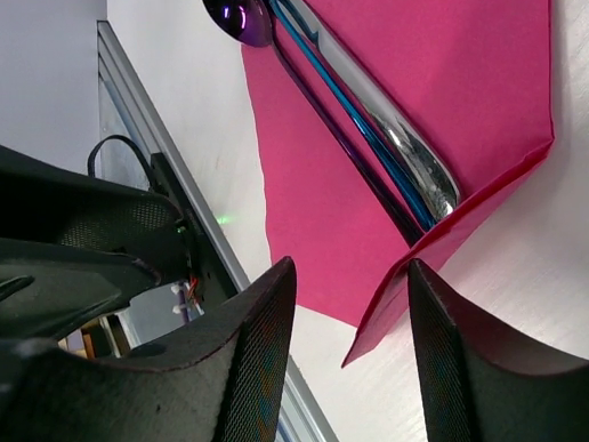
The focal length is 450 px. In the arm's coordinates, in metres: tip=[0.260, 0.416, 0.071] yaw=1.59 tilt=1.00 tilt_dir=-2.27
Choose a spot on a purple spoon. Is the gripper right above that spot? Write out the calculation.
Purple spoon: pixel (235, 7)
Going straight down, the gripper lands at: (454, 233)
Gap right in the image ~ -0.139 m
Gap up in the image ~ 0.099 m
Image right, in the arm's axes = (cos(yaw), sin(yaw)) = (cos(1.59), sin(1.59)) = (-0.019, 1.000)
Image up, in the arm's axes = (-sin(yaw), cos(yaw)) = (-1.000, -0.019)
Move = gap right * image right + gap up * image up = -0.139 * (-0.019, 1.000) + 0.099 * (-1.000, -0.019) = (-0.096, -0.141) m
New position = tip + move = (0.260, 0.416) + (-0.096, -0.141) = (0.164, 0.275) m
Length of the move = sqrt((-0.096)**2 + (-0.141)**2) = 0.171 m
Lined up (within 0.02 m)? 0.171 >= 0.02, so no
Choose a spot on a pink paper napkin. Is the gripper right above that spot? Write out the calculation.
Pink paper napkin: pixel (443, 19)
Going straight down, the gripper lands at: (454, 233)
Gap right in the image ~ -0.008 m
Gap up in the image ~ 0.082 m
Image right, in the arm's axes = (cos(yaw), sin(yaw)) = (cos(1.59), sin(1.59)) = (-0.019, 1.000)
Image up, in the arm's axes = (-sin(yaw), cos(yaw)) = (-1.000, -0.019)
Move = gap right * image right + gap up * image up = -0.008 * (-0.019, 1.000) + 0.082 * (-1.000, -0.019) = (-0.082, -0.010) m
New position = tip + move = (0.260, 0.416) + (-0.082, -0.010) = (0.178, 0.406) m
Length of the move = sqrt((-0.082)**2 + (-0.010)**2) = 0.083 m
Lined up (within 0.02 m)? 0.083 >= 0.02, so no
